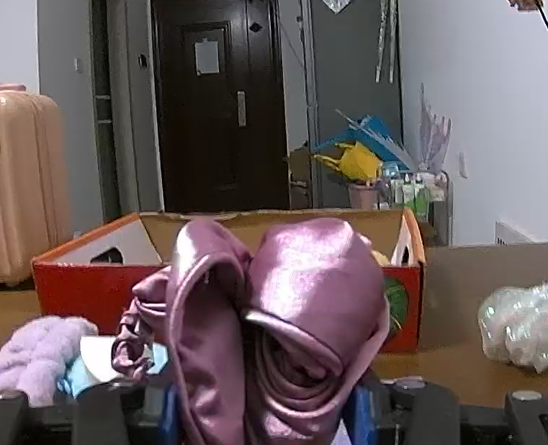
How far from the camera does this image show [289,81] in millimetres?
4750

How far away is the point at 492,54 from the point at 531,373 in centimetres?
138.6

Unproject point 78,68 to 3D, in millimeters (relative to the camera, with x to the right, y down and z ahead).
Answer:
(-1244, -988, 3181)

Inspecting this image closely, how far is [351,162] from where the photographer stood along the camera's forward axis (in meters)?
2.721

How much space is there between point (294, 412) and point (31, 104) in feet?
1.922

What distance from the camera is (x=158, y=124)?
4.868 metres

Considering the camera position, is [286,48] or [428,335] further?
[286,48]

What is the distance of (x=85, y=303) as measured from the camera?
43.0 centimetres

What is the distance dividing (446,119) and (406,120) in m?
0.814

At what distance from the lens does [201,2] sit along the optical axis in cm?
460.9

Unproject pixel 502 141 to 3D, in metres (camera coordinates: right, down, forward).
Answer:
(0.670, -0.240, 1.466)

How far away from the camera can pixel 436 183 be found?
204.9 cm

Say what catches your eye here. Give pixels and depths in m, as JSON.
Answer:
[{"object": "bunched purple satin cloth", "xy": [287, 326], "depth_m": 0.109}, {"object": "shiny crumpled wad", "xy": [525, 322], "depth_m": 0.326}]

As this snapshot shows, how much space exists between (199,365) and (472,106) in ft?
5.974

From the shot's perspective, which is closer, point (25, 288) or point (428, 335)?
point (428, 335)

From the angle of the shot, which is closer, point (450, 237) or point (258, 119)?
point (450, 237)

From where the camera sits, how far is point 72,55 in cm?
306.8

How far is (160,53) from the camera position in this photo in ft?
15.502
